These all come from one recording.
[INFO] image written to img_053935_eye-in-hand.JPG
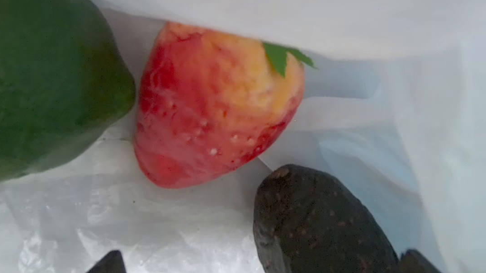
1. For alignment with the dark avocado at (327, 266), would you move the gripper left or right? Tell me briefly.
Right, that's it.
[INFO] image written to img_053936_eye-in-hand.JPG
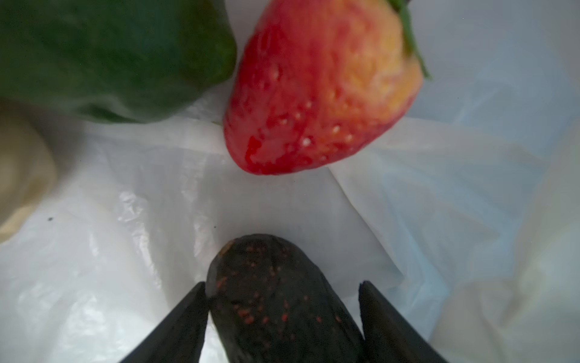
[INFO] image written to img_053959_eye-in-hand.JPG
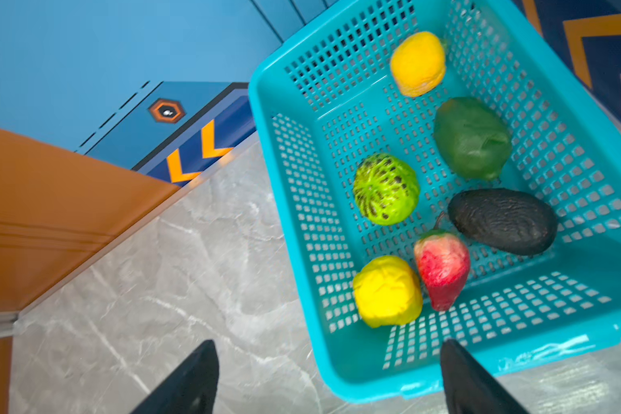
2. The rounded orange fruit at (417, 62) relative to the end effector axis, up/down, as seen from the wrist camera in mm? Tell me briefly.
I'd say 78 mm up.
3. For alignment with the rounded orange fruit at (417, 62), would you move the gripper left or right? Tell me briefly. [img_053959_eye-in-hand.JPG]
The answer is right.
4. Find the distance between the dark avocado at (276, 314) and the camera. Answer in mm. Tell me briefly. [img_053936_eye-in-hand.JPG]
71 mm from the camera.
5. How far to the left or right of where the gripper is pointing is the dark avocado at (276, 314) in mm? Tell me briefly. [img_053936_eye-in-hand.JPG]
2 mm to the left, approximately.
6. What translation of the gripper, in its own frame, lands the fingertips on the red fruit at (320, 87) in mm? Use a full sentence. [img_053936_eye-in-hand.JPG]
It needs 11 mm to the right, 83 mm up and 4 mm back.
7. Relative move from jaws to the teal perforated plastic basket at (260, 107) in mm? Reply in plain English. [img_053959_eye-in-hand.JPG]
To get to the teal perforated plastic basket at (260, 107): 78 mm to the left, 33 mm up and 272 mm forward.
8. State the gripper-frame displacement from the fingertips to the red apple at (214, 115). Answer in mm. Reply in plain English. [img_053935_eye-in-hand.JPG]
Approximately 15 mm to the left, 36 mm up and 25 mm forward.
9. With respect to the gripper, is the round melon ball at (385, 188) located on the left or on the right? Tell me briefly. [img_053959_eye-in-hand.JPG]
Hmm, right.
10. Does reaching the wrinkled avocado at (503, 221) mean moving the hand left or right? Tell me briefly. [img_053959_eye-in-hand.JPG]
I'm going with right.
